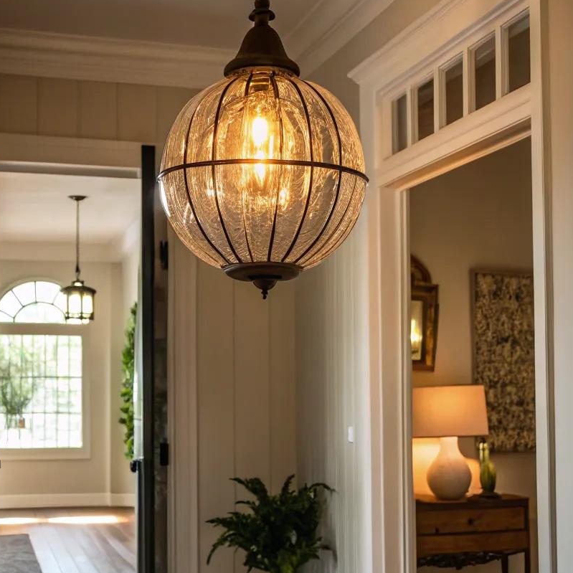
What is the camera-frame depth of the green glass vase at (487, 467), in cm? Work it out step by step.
Edge pixels: (486, 440), (487, 495)
Real size parallel to the image plane ≈ 30.4 cm
Size in the image = √((487 − 486)² + (495 − 440)²) = 55 px
Focal length ≈ 970 px
Distance = focal length × real size / size in the image = 970 × 30.4 / 55 = 536.1 cm
